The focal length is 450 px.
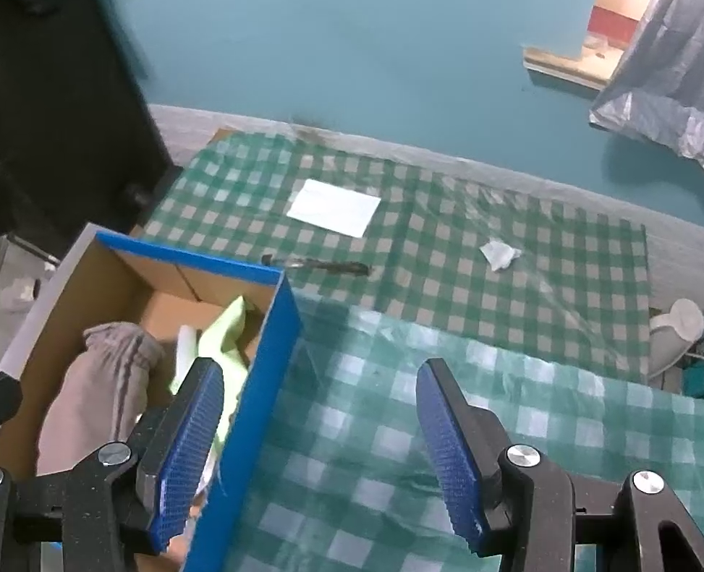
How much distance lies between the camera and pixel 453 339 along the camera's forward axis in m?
0.462

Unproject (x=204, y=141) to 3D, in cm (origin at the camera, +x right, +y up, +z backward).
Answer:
(-43.4, 42.6, -122.0)

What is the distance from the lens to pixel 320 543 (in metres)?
0.365

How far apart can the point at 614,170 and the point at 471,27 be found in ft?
1.439

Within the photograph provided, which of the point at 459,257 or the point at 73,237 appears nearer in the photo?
the point at 459,257

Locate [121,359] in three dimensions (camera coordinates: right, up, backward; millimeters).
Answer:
(-224, -76, -394)

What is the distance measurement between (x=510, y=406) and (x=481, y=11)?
2.104 ft

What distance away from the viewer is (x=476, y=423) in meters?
0.096

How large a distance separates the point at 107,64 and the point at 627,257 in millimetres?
1366

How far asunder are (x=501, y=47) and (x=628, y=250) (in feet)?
1.737

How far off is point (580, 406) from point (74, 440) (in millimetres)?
500

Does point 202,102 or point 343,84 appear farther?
point 202,102

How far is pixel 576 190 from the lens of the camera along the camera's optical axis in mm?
911

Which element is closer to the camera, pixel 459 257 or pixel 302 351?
pixel 302 351

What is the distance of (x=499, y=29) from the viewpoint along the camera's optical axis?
2.191ft

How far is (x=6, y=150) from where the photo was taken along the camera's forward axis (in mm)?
748

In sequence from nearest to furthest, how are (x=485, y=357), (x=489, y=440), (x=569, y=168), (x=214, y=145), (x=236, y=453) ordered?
(x=489, y=440)
(x=236, y=453)
(x=485, y=357)
(x=569, y=168)
(x=214, y=145)

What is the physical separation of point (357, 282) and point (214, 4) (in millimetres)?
678

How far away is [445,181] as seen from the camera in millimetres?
980

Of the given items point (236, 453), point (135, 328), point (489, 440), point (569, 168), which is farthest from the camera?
point (569, 168)

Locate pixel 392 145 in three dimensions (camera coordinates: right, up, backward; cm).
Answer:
(9.7, 32.7, -100.6)

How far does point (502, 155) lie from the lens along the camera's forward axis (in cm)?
92.0

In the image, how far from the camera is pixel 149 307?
0.493 m
